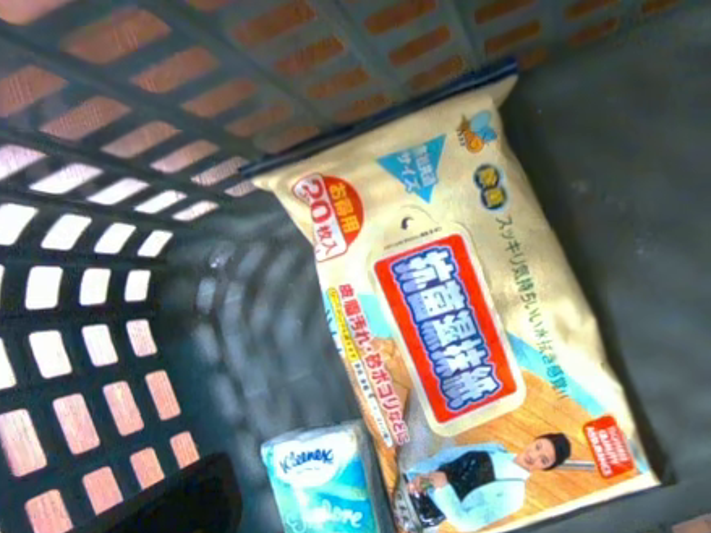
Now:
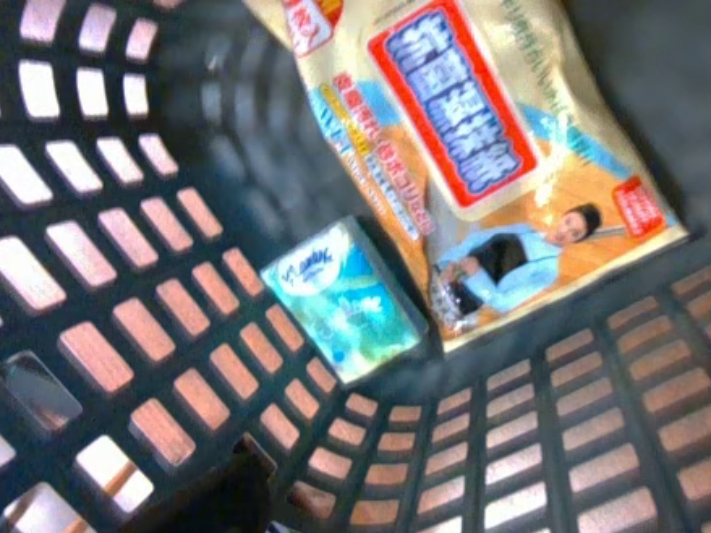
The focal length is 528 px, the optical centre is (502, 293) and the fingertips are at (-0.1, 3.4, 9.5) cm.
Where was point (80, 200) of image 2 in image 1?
[41, 387]
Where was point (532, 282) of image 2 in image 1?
[496, 503]
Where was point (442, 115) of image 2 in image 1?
[434, 335]
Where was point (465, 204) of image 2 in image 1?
[442, 420]
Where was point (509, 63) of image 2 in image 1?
[505, 300]
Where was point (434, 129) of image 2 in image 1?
[424, 346]
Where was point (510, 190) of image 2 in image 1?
[488, 410]
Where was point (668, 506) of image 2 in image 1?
out of view
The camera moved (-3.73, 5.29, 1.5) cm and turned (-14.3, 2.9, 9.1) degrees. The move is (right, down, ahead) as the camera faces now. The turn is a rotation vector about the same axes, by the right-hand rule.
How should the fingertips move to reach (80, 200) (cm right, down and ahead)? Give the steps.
Same point in image 1: (41, 387)
Lens distortion: small
Corrected for the turn = (41, 387) rotated by (14.3, -2.9, -9.1) degrees = (18, 331)
Disparity in y = 331 - 200 = 131 px
Pixels from centre = 331 - 293 = 38 px
Depth = (focal length · move down - pixels from centre · move ahead) / disparity = (528 · 5.29 - 38 · 1.5) / 131 = (2793.12 - 57) / 131 = 2736.12 / 131 = 20.9 cm
Right of the camera ≈ -17.0 cm
Down from the camera ≈ -3.7 cm
From the fingertips = (right, down, depth) - fingertips = (-17.0, -3.7, 20.9) - (-0.1, 3.4, 9.5) = (-16.9, -7.1, 11.4) cm
Would closing now pinch that exact spot? no
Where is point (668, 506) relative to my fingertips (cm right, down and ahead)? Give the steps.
Same point in image 1: out of view, so can't triangulate
Estimated depth ≈ 16.1 cm
Right of the camera = (x - centre x) · depth / focal length = (668 - 502) · 16.1 / 528 = 5.1 cm
Down from the camera = (y - centre y) · depth / focal length = (506 - 293) · 16.1 / 528 = 6.5 cm
From the fingertips = (right, down, depth) - fingertips = (5.1, 6.5, 16.1) - (-0.1, 3.4, 9.5) = (5.2, 3.1, 6.6) cm
Would closing now pinch that exact spot? no
